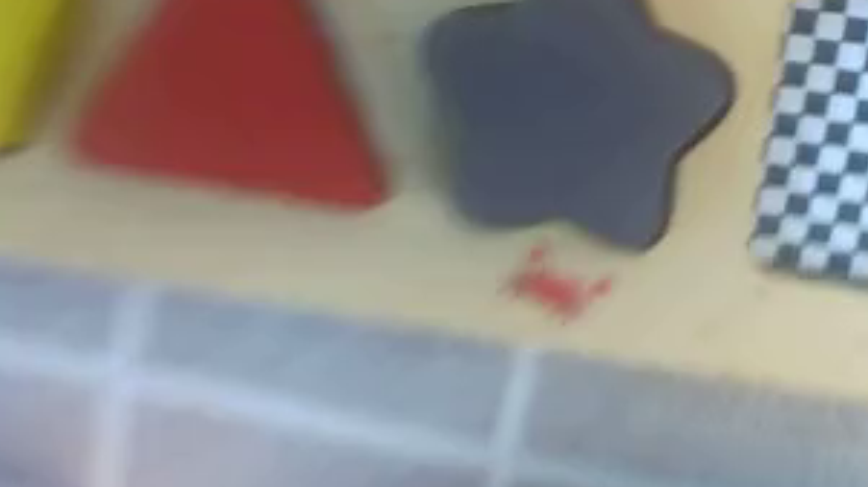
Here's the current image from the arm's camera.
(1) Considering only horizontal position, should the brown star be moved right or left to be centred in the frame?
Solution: left
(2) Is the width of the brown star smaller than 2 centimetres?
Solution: No
